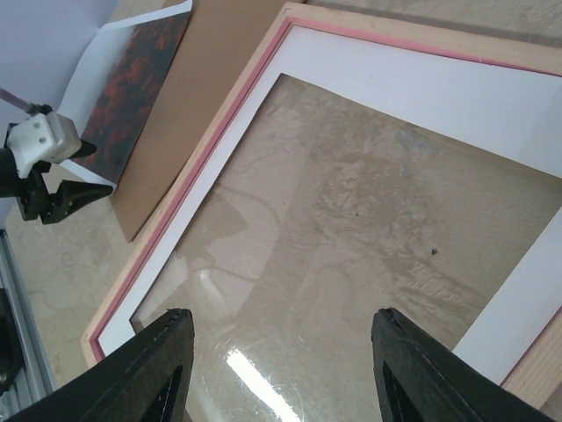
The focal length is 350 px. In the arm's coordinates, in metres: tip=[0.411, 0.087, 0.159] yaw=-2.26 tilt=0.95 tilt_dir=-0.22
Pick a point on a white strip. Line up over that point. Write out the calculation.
White strip: at (494, 109)
Where the gripper would land: (413, 334)
Gap right in the image ~ 0.071 m
Gap up in the image ~ 0.136 m
Image right, in the arm's axes = (cos(yaw), sin(yaw)) = (cos(-2.26), sin(-2.26)) = (-0.636, -0.772)
Image up, in the arm's axes = (-sin(yaw), cos(yaw)) = (0.772, -0.636)
Move = gap right * image right + gap up * image up = 0.071 * (-0.636, -0.772) + 0.136 * (0.772, -0.636) = (0.060, -0.141) m
Goal = tip + move = (0.411, 0.087) + (0.060, -0.141) = (0.471, -0.054) m
Length of the move = sqrt(0.060**2 + (-0.141)**2) = 0.153 m
Lined up already (within 0.02 m)? 0.153 >= 0.02, so no
